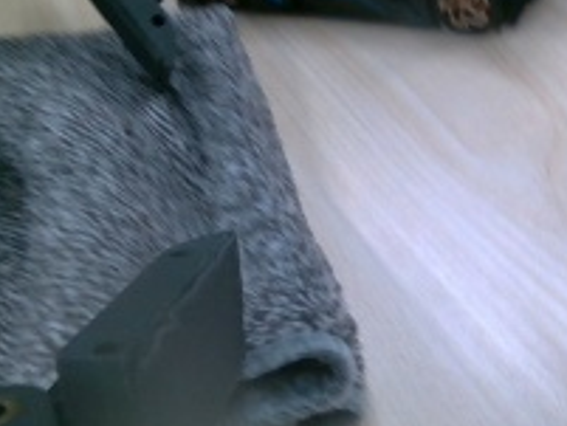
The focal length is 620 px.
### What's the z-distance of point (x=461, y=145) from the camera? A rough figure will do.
approx. 17 centimetres

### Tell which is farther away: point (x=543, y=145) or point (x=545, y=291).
point (x=543, y=145)

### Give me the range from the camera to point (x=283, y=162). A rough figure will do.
approx. 16 centimetres

